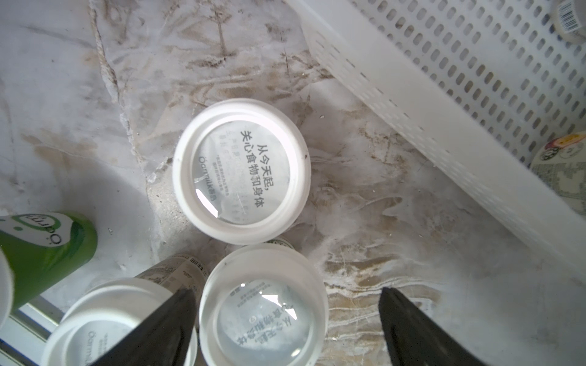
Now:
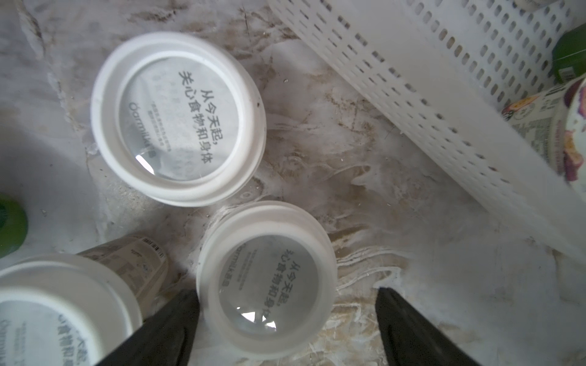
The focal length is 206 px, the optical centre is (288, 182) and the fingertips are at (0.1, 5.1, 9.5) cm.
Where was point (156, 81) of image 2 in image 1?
[222, 139]
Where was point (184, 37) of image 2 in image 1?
[247, 106]
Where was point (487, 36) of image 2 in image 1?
[529, 70]
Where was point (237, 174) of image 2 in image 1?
[288, 220]
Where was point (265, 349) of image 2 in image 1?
out of view
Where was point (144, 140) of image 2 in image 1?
[207, 186]
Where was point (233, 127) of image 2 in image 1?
[284, 176]
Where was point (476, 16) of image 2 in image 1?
[516, 51]
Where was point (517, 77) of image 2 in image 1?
[563, 110]
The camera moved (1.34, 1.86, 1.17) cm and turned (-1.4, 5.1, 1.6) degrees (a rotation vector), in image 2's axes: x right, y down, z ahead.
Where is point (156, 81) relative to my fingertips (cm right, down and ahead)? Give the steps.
Match in image 1: (222, 139)
Lens distortion: small
Without the rotation = (222, 139) rotated by (1.4, -5.1, -1.6) degrees = (199, 134)
Disparity in y = 134 - 81 = 53 px
Pixels from centre = 134 - 182 = -48 px
Depth = (focal length * move down - pixels from centre * move ahead) / disparity = (206 * 1.86 - (-48) * 1.17) / 53 = (383.16 - (-56.16)) / 53 = 439.32 / 53 = 8.3 cm
Right of the camera: about -5.3 cm
Down from the camera: about -3.8 cm
From the fingertips = (right, down, depth) - fingertips = (-5.3, -3.8, 8.3) - (0.1, 5.1, 9.5) = (-5.4, -8.9, -1.2) cm
Between the fingers? no
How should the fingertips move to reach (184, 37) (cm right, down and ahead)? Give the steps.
Match in image 1: (247, 106)
Lens distortion: small
Without the rotation = (247, 106) rotated by (1.4, -5.1, -1.6) degrees = (225, 100)
Disparity in y = 100 - 37 = 63 px
Pixels from centre = 100 - 182 = -82 px
Depth = (focal length * move down - pixels from centre * move ahead) / disparity = (206 * 1.86 - (-82) * 1.17) / 63 = (383.16 - (-95.94)) / 63 = 479.1 / 63 = 7.6 cm
Right of the camera: about -3.9 cm
Down from the camera: about -5.0 cm
From the fingertips = (right, down, depth) - fingertips = (-3.9, -5.0, 7.6) - (0.1, 5.1, 9.5) = (-4.0, -10.1, -1.9) cm
Between the fingers? no
